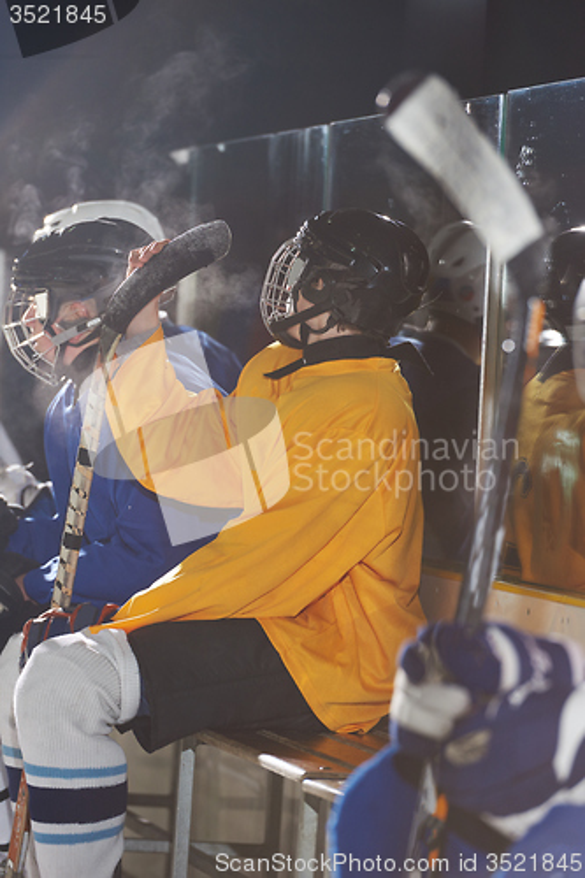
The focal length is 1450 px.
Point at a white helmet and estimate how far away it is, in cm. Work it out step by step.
Location: (99, 213)
Edges: (44, 218), (155, 216)
Span in the image = sqrt((155 - 44)^2 + (218 - 216)^2) = 111 px
Physical span ≈ 22.4 cm
Distance = focal length * physical span / span in the image = 1450 * 22.4 / 111 = 292.6 cm
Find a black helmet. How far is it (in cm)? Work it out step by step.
Location: (346, 276)
Edges: (260, 299), (426, 251)
Span in the image = sqrt((426 - 260)^2 + (299 - 251)^2) = 173 px
Physical span ≈ 28.6 cm
Distance = focal length * physical span / span in the image = 1450 * 28.6 / 173 = 239.7 cm
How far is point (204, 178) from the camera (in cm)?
352.6
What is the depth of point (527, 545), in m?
2.473
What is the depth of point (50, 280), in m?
2.820
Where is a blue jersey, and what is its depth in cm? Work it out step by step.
Location: (118, 501)
Edges: (44, 603), (206, 336)
Span in the image = sqrt((206 - 44)^2 + (603 - 336)^2) = 312 px
Physical span ≈ 57.6 cm
Distance = focal length * physical span / span in the image = 1450 * 57.6 / 312 = 267.7 cm
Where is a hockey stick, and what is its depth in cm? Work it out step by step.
Location: (510, 244)
Edges: (415, 856), (441, 81)
Span in the image = sqrt((441 - 415)^2 + (856 - 81)^2) = 775 px
Physical span ≈ 99.0 cm
Distance = focal length * physical span / span in the image = 1450 * 99.0 / 775 = 185.2 cm
